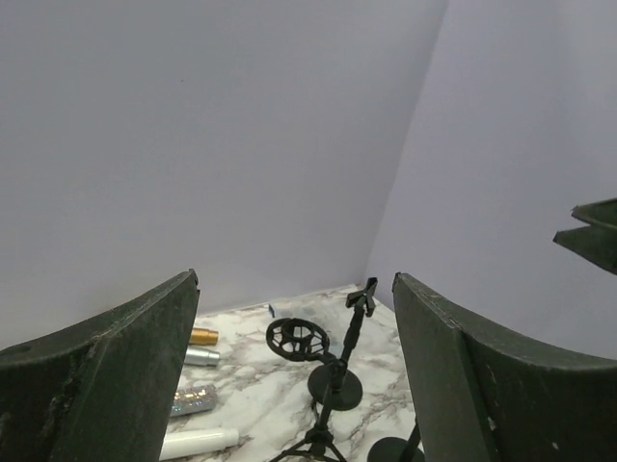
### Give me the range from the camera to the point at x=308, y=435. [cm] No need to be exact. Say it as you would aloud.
Fifty-six centimetres.

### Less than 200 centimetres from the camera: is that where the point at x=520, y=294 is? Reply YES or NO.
YES.

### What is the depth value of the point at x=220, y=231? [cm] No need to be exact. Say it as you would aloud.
Eighty-one centimetres.

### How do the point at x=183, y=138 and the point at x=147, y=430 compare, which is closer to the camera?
The point at x=147, y=430.

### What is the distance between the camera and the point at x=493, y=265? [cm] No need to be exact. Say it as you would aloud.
Eighty-eight centimetres.

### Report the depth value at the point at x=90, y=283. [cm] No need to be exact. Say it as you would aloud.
Sixty-nine centimetres.

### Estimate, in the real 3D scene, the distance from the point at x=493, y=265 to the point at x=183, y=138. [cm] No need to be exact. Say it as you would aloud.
Seventy-three centimetres.

